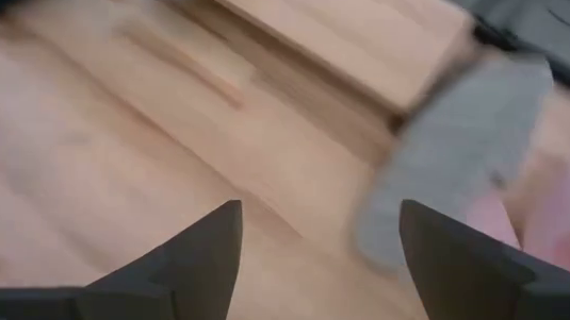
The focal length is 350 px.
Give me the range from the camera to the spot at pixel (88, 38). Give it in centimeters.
about 42.5 cm
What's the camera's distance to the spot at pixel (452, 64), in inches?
about 16.5 in
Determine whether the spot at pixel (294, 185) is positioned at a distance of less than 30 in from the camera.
yes
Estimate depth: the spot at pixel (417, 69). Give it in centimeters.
about 40.3 cm
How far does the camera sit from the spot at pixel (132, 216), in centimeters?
about 33.8 cm
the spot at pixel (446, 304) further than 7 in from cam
no
